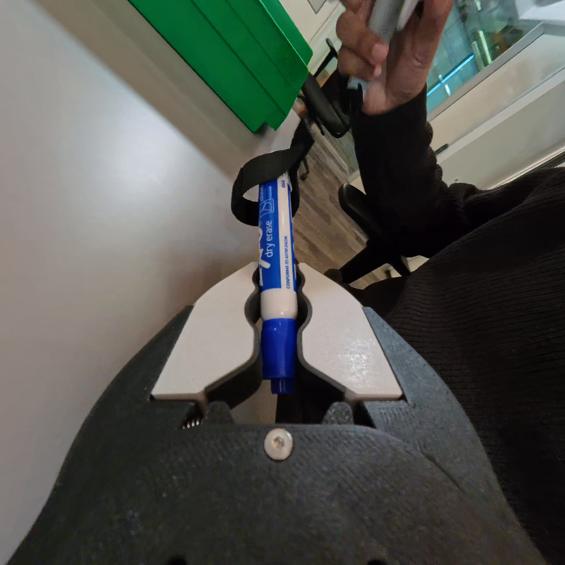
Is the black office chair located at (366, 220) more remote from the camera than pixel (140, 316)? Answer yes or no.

yes

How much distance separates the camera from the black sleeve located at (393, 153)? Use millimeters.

about 344mm

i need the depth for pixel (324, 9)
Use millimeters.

about 4103mm

